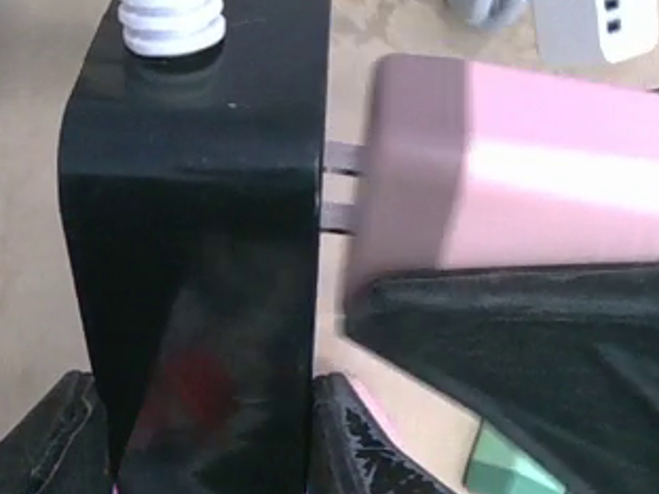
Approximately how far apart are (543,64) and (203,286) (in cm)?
32.8

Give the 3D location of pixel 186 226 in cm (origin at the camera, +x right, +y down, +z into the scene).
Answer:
(-1.7, -0.2, 10.8)

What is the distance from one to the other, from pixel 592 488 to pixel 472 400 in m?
0.026

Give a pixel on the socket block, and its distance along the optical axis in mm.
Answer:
(199, 273), 112 mm

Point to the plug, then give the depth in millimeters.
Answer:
(529,172), 125 millimeters

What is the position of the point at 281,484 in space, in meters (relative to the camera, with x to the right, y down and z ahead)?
(-0.007, 0.035, 0.133)

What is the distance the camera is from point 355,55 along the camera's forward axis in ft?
1.089

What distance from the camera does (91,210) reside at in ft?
0.349

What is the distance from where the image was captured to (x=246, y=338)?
0.119m

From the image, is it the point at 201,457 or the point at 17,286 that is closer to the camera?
the point at 201,457

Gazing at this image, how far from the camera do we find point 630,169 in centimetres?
12.8

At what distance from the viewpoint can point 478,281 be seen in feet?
0.429

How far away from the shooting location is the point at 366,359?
34.9 cm

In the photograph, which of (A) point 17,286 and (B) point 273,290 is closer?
(B) point 273,290

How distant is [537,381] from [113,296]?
0.221 ft

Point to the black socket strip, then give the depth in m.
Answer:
(199, 207), 0.106 m

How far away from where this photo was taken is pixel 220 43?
0.115 meters

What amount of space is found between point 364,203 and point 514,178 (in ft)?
0.069

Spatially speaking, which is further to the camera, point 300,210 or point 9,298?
point 9,298

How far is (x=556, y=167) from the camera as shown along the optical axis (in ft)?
0.413
